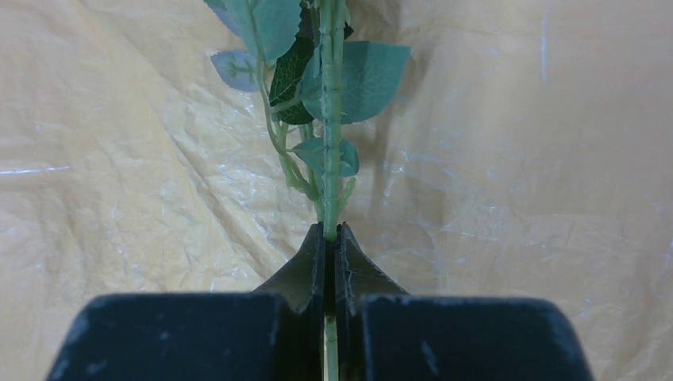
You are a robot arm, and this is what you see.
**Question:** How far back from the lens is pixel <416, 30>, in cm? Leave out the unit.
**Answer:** 14.6

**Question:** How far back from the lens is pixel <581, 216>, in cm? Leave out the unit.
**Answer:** 13.6

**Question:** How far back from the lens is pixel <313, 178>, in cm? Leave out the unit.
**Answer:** 14.4

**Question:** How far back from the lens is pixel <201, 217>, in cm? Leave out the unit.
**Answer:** 16.8

